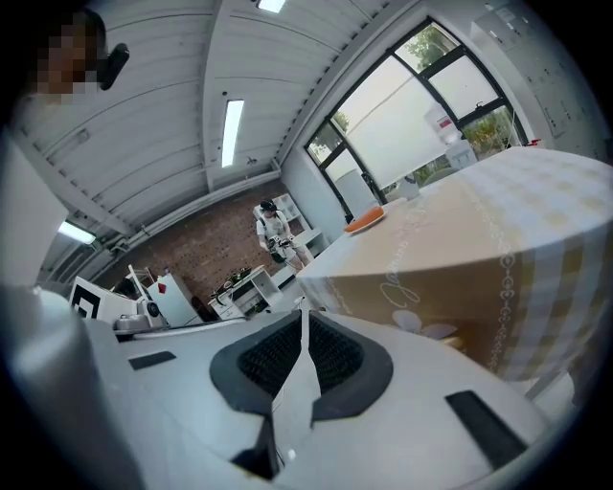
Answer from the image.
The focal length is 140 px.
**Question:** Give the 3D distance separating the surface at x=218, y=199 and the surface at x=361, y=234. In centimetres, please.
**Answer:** about 340.0 centimetres

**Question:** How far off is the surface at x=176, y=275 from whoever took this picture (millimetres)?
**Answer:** about 2120 millimetres

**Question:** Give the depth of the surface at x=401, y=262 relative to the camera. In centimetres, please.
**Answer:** about 20.7 centimetres

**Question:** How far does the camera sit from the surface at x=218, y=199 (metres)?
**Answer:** about 2.912 metres

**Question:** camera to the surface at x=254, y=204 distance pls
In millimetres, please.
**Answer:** about 3436 millimetres

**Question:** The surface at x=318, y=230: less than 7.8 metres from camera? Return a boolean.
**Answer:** true

